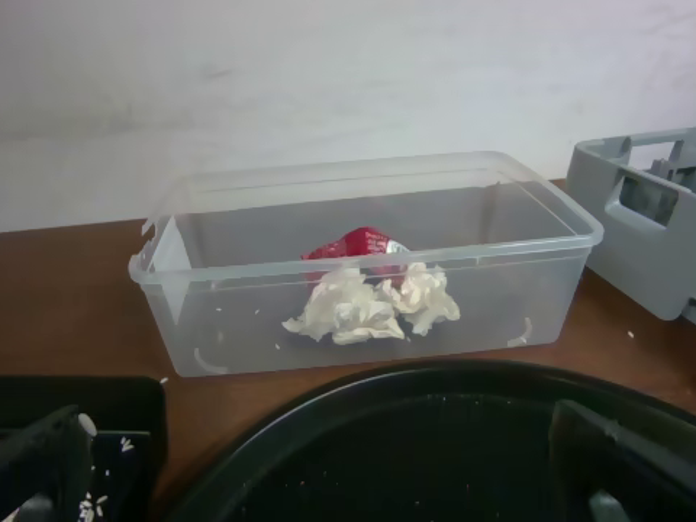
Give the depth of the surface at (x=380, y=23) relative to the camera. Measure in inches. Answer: around 20.5 in
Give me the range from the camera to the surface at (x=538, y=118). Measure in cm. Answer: around 60.5 cm
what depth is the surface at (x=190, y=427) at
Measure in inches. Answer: around 12.0 in
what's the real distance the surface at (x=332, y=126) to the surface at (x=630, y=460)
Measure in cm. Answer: around 53.6 cm
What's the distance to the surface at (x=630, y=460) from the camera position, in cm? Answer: around 7.3 cm
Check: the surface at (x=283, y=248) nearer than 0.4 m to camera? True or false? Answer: false
